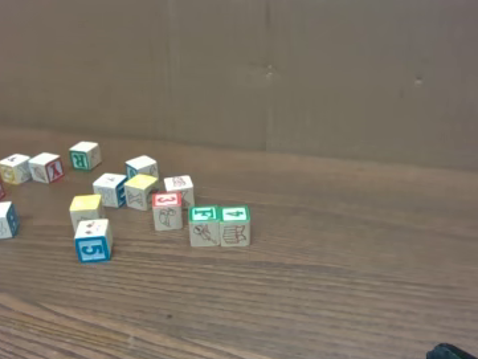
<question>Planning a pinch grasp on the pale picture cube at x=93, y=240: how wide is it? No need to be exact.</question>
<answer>3 cm</answer>
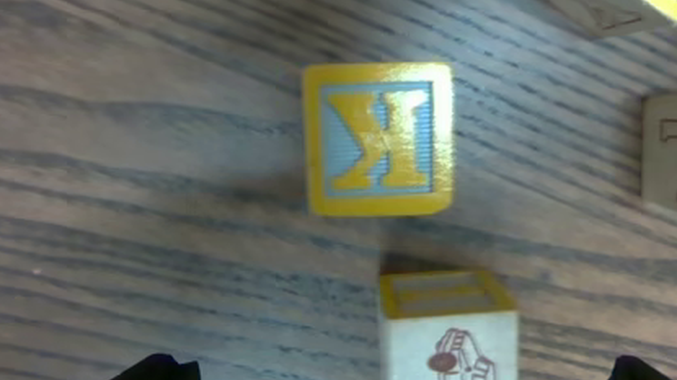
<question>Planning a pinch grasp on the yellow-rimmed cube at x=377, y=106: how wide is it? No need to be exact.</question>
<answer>3 cm</answer>
